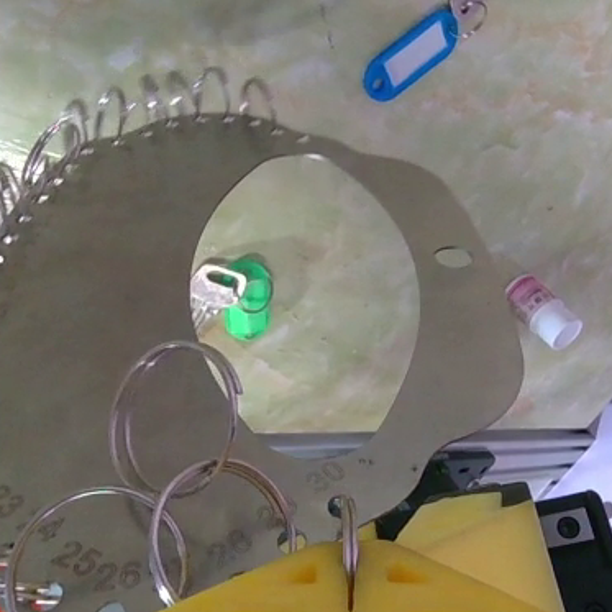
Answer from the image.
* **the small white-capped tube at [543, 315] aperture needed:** 2.6 centimeters
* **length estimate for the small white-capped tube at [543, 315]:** 5.5 centimeters
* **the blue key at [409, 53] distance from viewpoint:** 27.4 centimeters
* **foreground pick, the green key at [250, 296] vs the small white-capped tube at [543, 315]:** the green key
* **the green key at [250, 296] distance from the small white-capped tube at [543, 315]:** 20.7 centimeters
